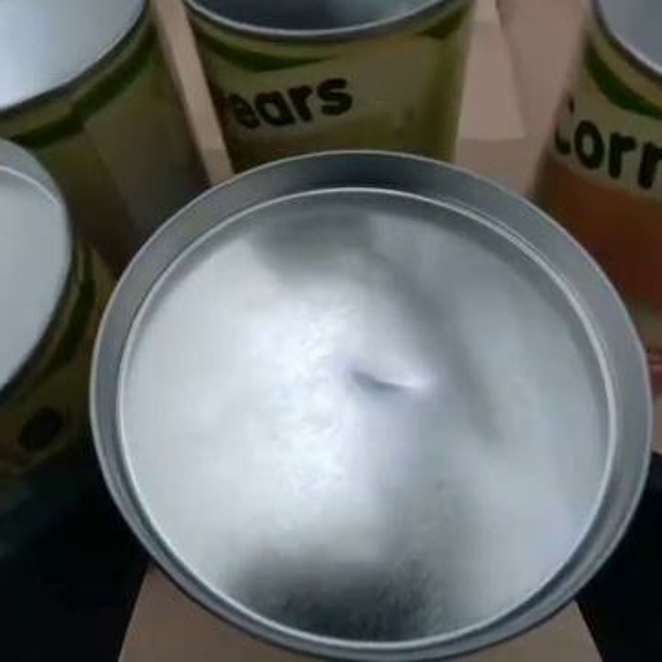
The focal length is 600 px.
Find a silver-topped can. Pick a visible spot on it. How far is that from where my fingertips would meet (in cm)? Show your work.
Where the fingertips would meet: pixel (360, 441), depth ≈ 11.0 cm
Silver-topped can: pixel (368, 398), depth ≈ 8.1 cm
Forward = object depth - fingertip depth = 8.1 - 11.0 = -2.9 cm
Right of the fingertips ≈ -0.2 cm
Down from the fingertips ≈ -1.1 cm
Distance = √(forward² + right² + down²) = √((-2.9)² + (-0.2)² + (-1.1)²) = 3.1 cm
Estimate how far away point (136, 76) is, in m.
0.122
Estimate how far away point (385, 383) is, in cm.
8.2
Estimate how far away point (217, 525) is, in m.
0.074
